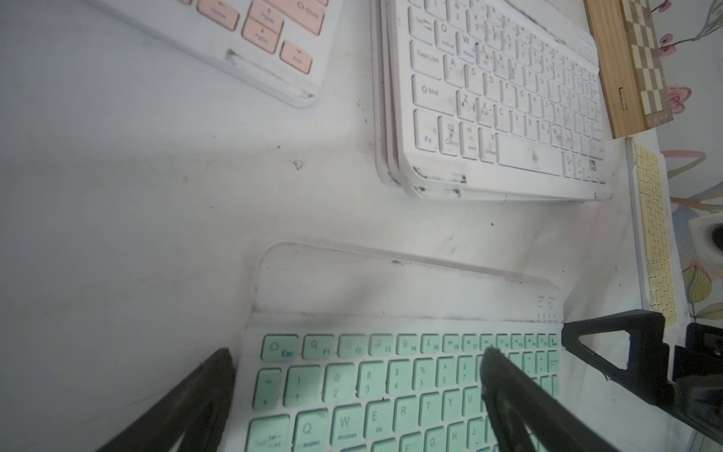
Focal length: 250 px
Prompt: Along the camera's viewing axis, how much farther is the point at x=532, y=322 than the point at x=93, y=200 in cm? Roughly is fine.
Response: 11 centimetres

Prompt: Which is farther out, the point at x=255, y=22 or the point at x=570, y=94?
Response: The point at x=570, y=94

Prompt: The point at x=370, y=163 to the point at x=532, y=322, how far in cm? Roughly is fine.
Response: 17 centimetres

